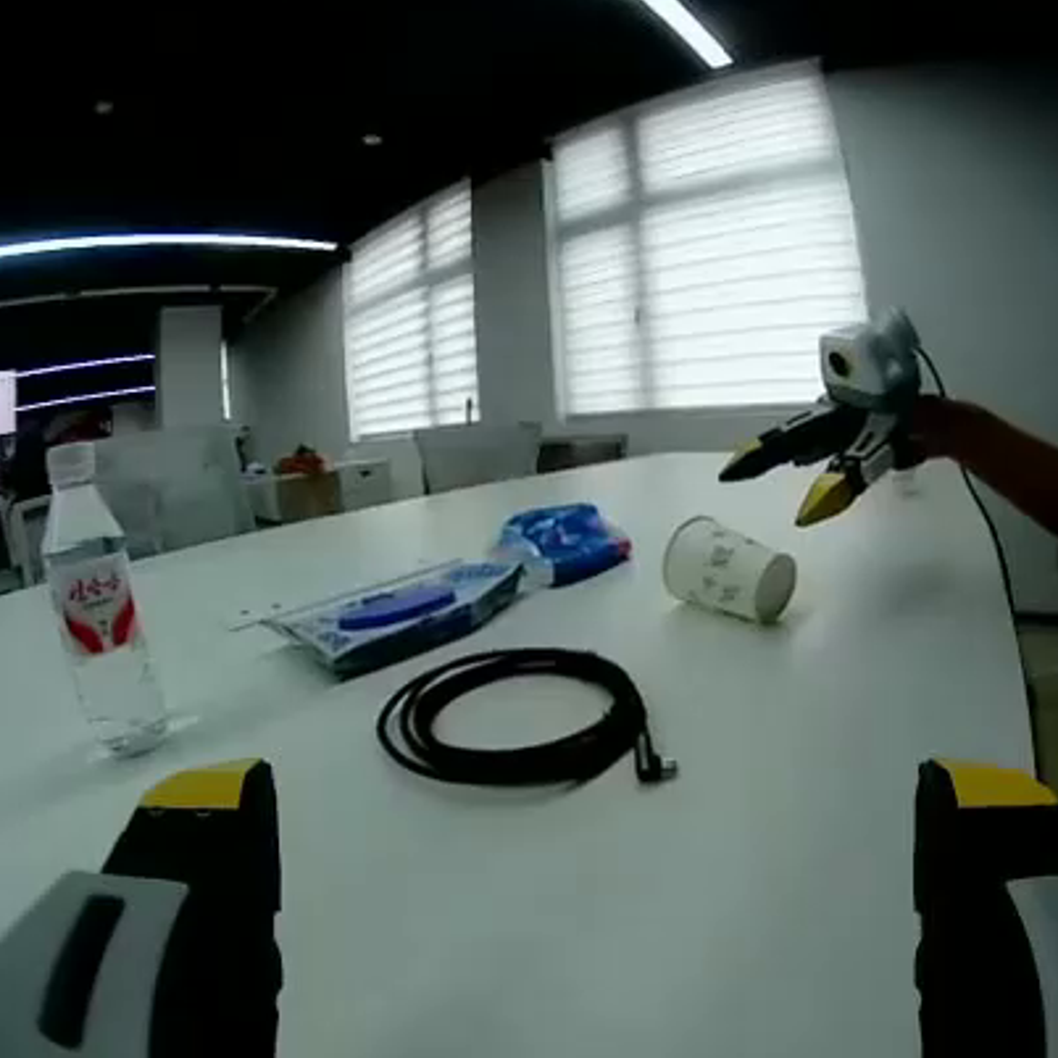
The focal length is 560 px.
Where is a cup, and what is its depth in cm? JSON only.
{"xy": [727, 572], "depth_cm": 38.8}
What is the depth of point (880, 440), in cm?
38.7
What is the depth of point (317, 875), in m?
0.155
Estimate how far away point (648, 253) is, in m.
2.654
